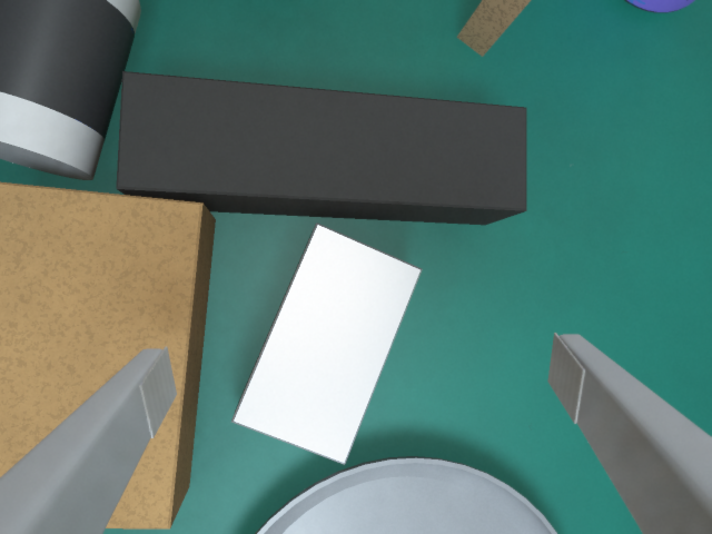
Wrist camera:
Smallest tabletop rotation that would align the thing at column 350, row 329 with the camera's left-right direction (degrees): 67
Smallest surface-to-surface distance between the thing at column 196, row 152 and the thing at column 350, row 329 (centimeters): 0.6
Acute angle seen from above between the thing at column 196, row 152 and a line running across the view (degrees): 1
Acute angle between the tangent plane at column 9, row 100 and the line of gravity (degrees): 81
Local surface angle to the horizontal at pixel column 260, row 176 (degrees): 0
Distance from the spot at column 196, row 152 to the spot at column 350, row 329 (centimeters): 8.3
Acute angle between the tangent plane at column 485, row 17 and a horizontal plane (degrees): 90
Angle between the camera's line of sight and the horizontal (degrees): 80
